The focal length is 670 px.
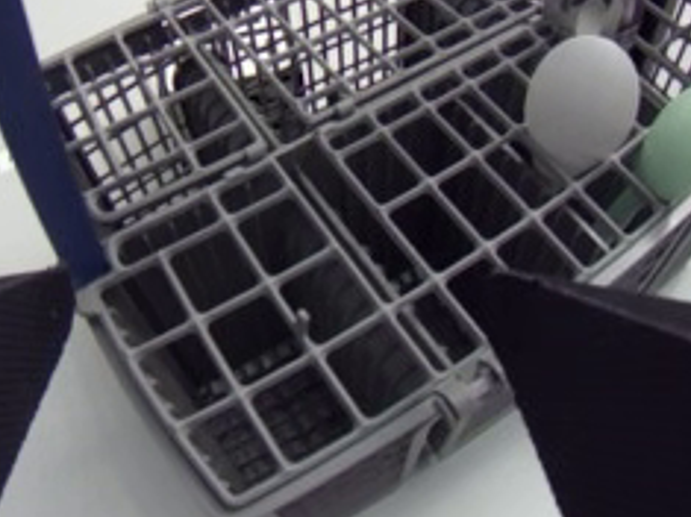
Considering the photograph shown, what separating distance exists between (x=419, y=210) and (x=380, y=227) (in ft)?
0.036

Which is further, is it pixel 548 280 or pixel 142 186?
pixel 142 186

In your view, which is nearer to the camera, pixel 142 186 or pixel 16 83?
pixel 16 83

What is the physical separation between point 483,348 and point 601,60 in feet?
0.227

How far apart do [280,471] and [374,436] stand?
0.064ft

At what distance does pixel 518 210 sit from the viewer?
0.507 feet

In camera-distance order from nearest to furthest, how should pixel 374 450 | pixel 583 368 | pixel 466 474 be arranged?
pixel 583 368
pixel 374 450
pixel 466 474

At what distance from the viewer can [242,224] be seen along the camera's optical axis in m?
0.155

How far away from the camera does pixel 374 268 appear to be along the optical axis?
0.154m

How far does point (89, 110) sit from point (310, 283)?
8.2 cm

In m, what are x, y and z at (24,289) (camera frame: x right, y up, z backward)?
(-0.045, -0.006, -0.088)

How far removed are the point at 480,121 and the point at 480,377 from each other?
2.81 inches

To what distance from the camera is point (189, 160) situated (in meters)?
0.162

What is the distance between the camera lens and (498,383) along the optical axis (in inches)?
5.30

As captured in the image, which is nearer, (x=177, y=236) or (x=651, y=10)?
(x=177, y=236)

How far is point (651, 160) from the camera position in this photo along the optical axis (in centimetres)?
15.4

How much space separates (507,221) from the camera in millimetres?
160

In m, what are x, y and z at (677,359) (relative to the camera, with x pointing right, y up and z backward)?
(0.034, -0.012, -0.062)

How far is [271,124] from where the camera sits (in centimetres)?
17.1

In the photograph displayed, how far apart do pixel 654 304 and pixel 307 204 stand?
9.4 centimetres

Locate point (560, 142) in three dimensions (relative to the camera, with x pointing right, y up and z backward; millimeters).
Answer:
(52, 26, -154)

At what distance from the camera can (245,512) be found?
12.4 centimetres

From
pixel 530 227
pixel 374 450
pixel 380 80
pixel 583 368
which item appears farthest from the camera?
pixel 380 80
